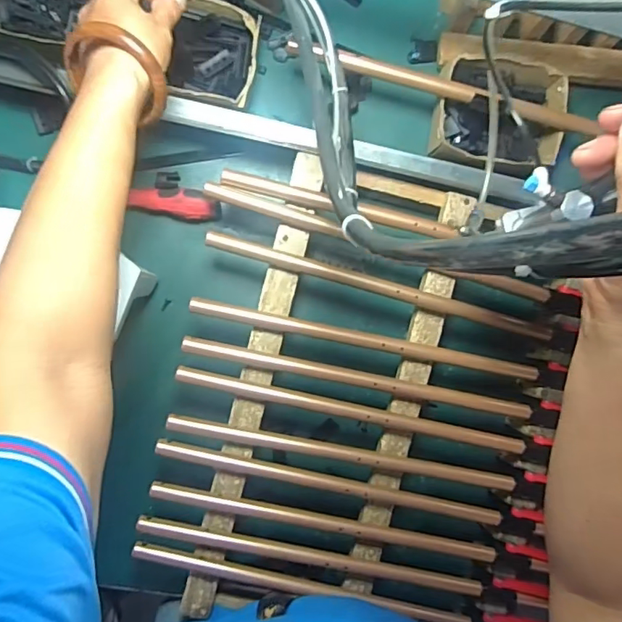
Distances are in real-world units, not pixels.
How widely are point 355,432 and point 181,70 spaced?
1.413ft

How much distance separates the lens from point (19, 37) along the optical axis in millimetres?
512

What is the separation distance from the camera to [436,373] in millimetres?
597

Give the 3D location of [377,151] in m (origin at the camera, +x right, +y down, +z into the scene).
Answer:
(0.071, -0.169, 0.554)

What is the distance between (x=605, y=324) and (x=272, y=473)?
1.177ft

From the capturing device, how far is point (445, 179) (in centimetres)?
54.4

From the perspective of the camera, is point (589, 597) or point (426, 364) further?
point (426, 364)

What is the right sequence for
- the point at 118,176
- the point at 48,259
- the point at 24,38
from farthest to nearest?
the point at 24,38 > the point at 118,176 > the point at 48,259

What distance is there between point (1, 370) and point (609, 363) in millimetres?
348

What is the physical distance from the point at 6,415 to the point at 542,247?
0.842 ft

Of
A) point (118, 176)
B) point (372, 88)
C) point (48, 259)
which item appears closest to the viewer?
point (48, 259)

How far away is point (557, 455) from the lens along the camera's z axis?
36.4cm

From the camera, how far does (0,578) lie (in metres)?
0.202

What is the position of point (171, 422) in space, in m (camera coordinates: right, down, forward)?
(-0.141, 0.113, 0.518)

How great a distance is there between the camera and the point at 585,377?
0.324 metres

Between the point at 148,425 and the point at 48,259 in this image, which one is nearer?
the point at 48,259

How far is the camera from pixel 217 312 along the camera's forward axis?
52.2 cm

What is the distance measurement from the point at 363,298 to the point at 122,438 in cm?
31.2

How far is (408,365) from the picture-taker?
54.7cm

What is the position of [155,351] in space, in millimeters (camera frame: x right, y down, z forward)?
(-174, 46, 580)

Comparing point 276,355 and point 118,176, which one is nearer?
point 118,176

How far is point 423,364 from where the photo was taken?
1.793 ft

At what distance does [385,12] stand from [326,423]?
18.45 inches
